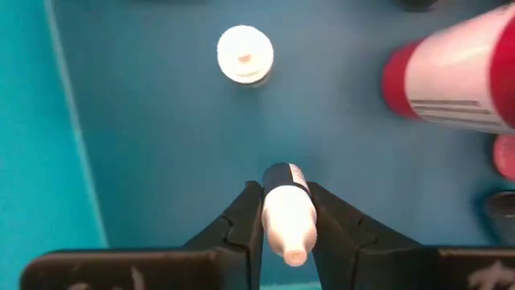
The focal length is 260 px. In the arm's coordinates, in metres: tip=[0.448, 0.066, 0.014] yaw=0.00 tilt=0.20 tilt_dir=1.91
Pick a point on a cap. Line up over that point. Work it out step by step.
Cap: at (283, 193)
Where the gripper would land: (283, 190)
Gap right in the image ≈ -0.001 m
Gap up in the image ≈ 0.007 m
Image right, in the arm's axes = (cos(yaw), sin(yaw)) = (cos(0.00), sin(0.00)) = (1.000, 0.000)
Image up, in the arm's axes = (-sin(yaw), cos(yaw)) = (0.000, 1.000)
Move = gap right × image right + gap up × image up = -0.001 × (1.000, 0.000) + 0.007 × (0.000, 1.000) = (-0.001, 0.007) m
Target = tip + move = (0.448, 0.066) + (-0.001, 0.007) = (0.447, 0.073) m
Distance to move = √((-0.001)² + 0.007²) = 0.007 m
Already lined up (within 0.02 m)? 0.007 < 0.02, so yes
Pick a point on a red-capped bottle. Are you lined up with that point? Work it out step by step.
Red-capped bottle: at (450, 76)
Where the gripper would land: (283, 190)
Gap right in the image ≈ 0.045 m
Gap up in the image ≈ 0.044 m
Image right, in the arm's axes = (cos(yaw), sin(yaw)) = (cos(0.00), sin(0.00)) = (1.000, 0.000)
Image up, in the arm's axes = (-sin(yaw), cos(yaw)) = (0.000, 1.000)
Move = gap right × image right + gap up × image up = 0.045 × (1.000, 0.000) + 0.044 × (0.000, 1.000) = (0.045, 0.044) m
Target = tip + move = (0.448, 0.066) + (0.045, 0.044) = (0.493, 0.110) m
Distance to move = √(0.045² + 0.044²) = 0.063 m
Lined up (within 0.02 m)? 0.063 ≥ 0.02, so no
